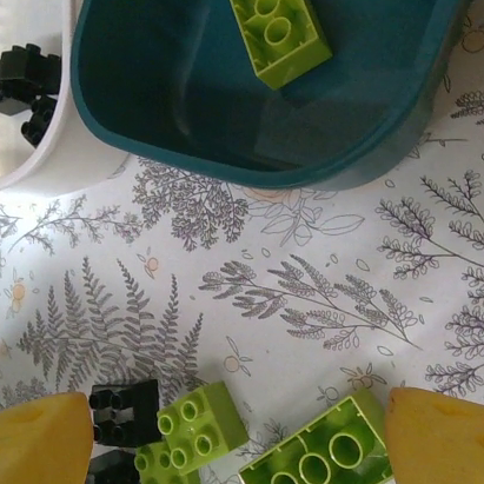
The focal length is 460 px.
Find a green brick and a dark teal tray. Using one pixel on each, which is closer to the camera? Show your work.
Green brick: at (274, 14), depth ~ 20.7 cm
Dark teal tray: at (124, 86), depth ~ 23.1 cm
Comparison: 20.7 < 23.1
Answer: green brick
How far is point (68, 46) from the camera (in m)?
0.217
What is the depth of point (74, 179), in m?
0.266
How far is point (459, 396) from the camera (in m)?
0.175
